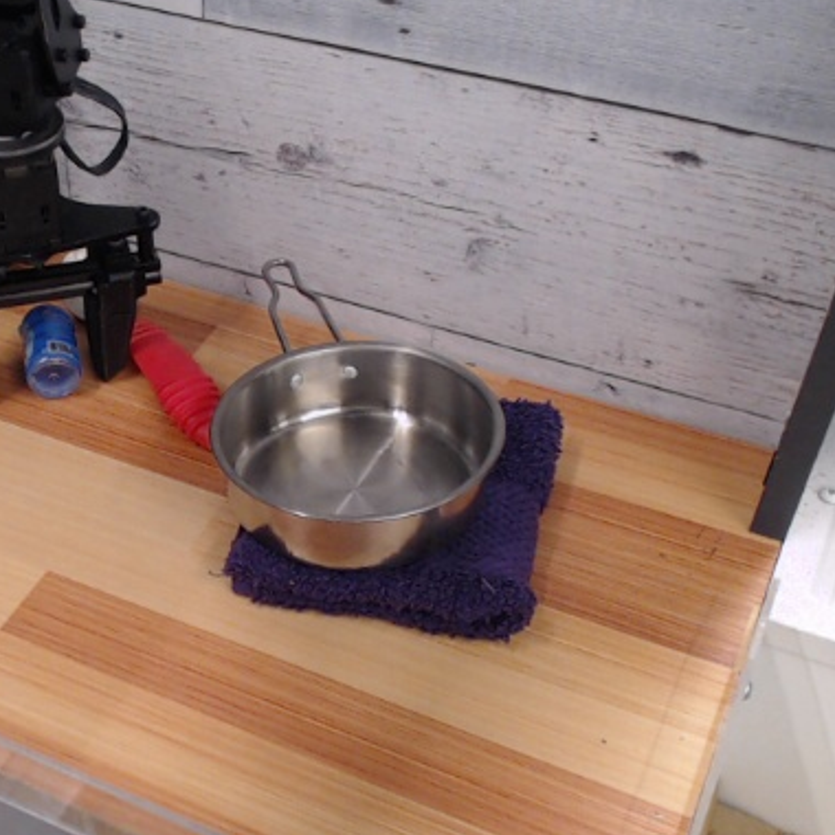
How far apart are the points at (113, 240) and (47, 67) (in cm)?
7.9
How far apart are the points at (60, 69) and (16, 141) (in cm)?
2.9
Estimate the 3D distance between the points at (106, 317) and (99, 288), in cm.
1.2
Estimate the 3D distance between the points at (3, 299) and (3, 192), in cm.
5.0
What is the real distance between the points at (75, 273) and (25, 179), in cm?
4.9
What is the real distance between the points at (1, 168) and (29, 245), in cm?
3.3
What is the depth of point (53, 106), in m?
0.475
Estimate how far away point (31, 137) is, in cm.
46.0
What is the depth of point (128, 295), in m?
0.513
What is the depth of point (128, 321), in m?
0.522
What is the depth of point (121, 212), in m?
0.510
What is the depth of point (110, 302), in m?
0.514
